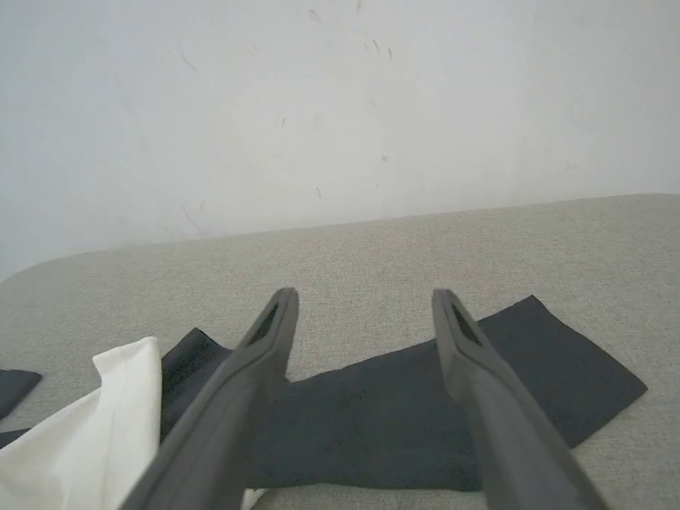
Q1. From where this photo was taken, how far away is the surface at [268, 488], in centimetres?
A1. approximately 21.3 centimetres

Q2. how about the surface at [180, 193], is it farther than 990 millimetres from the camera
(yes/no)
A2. no

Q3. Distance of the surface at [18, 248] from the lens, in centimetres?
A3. approximately 80.0 centimetres

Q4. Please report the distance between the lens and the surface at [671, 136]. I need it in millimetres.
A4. approximately 507 millimetres

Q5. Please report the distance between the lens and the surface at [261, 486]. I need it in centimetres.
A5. approximately 21.3 centimetres

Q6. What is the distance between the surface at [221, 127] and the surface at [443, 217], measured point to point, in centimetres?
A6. approximately 39.0 centimetres

